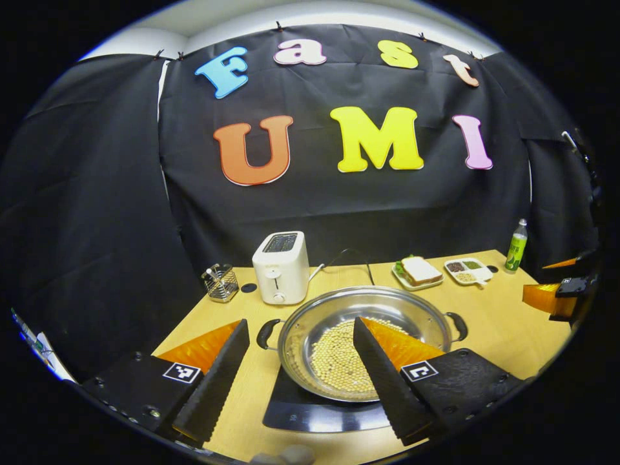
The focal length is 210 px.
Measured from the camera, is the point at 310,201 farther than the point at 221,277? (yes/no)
yes

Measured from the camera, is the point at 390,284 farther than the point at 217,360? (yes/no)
yes

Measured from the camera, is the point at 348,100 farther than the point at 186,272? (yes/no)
no

